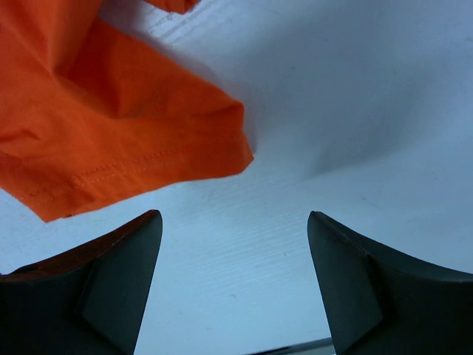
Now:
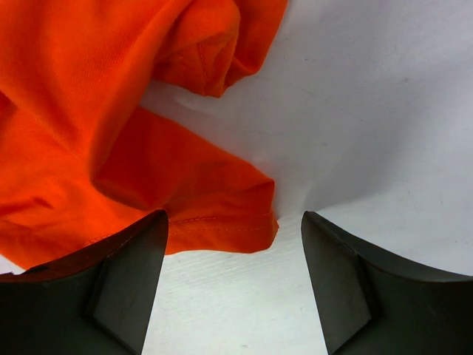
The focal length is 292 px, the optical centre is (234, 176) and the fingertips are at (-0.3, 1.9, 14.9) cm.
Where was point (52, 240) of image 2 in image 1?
[39, 171]
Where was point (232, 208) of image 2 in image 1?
[202, 132]
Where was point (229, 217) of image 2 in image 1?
[201, 144]
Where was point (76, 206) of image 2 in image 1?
[61, 139]
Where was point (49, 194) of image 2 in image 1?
[35, 125]
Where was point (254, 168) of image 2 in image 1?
[221, 91]
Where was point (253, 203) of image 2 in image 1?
[224, 125]
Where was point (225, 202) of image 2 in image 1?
[195, 125]
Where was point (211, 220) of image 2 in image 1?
[185, 147]
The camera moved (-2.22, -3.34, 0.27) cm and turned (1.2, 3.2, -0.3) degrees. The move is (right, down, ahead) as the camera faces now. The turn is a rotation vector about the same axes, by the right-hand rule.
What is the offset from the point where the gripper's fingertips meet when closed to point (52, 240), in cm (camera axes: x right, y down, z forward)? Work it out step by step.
Same point in image 1: (39, 171)
Lens distortion: small
Corrected for the turn = (39, 171) rotated by (-1.2, -3.2, 0.3) degrees = (15, 176)
Shift in y = 176 - 240 = -64 px
Pixels from centre = 176 - 176 = 0 px
Depth = (focal length * move down - pixels from centre * move ahead) / shift = (292 * (-3.34) - 0 * 0.27) / (-64) = (-975.28 - 0) / (-64) = -975.28 / (-64) = 15.2 cm
Right of the camera: about -9.7 cm
Down from the camera: about 3.4 cm
From the fingertips = (right, down, depth) - fingertips = (-9.7, 3.4, 15.2) - (-0.3, 1.9, 14.9) = (-9.4, 1.5, 0.3) cm
Between the fingers? no
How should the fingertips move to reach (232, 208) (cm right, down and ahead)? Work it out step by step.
Same point in image 1: (202, 132)
Lens distortion: small
Corrected for the turn = (202, 132) rotated by (-1.2, -3.2, 0.3) degrees = (186, 138)
Shift in y = 138 - 208 = -70 px
Pixels from centre = 138 - 176 = -38 px
Depth = (focal length * move down - pixels from centre * move ahead) / shift = (292 * (-3.34) - (-38) * 0.27) / (-70) = (-975.28 - (-10.26)) / (-70) = -965.02 / (-70) = 13.8 cm
Right of the camera = (x - centre x) * depth / focal length = (232 - 234) * 13.8 / 292 = -0.1 cm
Down from the camera = (y - centre y) * depth / focal length = (208 - 176) * 13.8 / 292 = 1.5 cm
From the fingertips = (right, down, depth) - fingertips = (-0.1, 1.5, 13.8) - (-0.3, 1.9, 14.9) = (0.2, -0.4, -1.1) cm
Between the fingers? maybe
